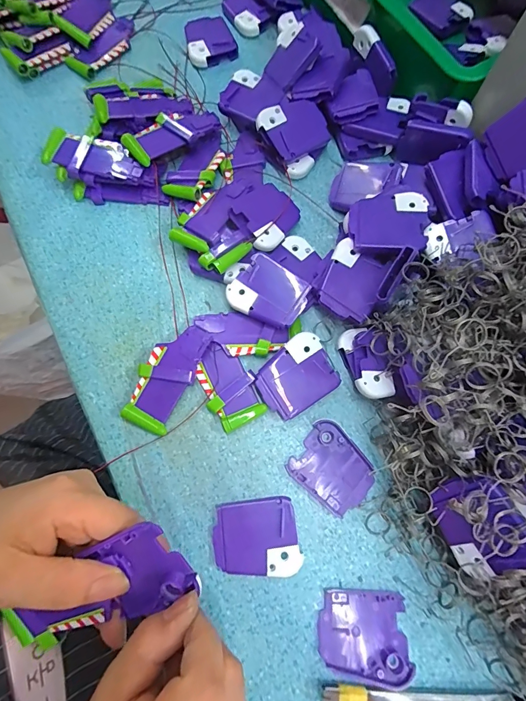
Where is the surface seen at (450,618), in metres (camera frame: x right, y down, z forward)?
(0.133, 0.190, 0.271)

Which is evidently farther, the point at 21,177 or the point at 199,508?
the point at 21,177

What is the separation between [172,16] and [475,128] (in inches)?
13.92

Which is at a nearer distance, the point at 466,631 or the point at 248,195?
the point at 466,631

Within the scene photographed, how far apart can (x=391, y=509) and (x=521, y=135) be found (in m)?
0.30

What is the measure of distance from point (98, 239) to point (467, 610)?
42.1cm

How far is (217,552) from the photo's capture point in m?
0.28

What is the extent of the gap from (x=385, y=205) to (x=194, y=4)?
347mm

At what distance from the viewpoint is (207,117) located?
0.36m

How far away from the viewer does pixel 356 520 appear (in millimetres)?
289

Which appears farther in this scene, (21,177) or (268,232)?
(21,177)

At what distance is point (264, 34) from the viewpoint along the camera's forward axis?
1.354 feet

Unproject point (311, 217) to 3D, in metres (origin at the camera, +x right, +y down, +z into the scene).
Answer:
(0.046, -0.127, 0.358)

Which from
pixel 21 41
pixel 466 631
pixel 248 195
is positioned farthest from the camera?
pixel 21 41

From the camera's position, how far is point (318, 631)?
0.27 m

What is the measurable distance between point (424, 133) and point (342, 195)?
0.09 meters

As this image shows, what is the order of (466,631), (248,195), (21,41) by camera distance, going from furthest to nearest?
(21,41)
(248,195)
(466,631)

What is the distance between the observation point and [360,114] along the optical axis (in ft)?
1.15

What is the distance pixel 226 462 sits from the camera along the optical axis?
300 mm

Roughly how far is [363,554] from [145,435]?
189 millimetres

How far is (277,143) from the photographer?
1.130ft

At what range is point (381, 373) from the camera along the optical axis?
287mm

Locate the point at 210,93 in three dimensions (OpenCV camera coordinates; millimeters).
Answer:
(-58, -281, 408)
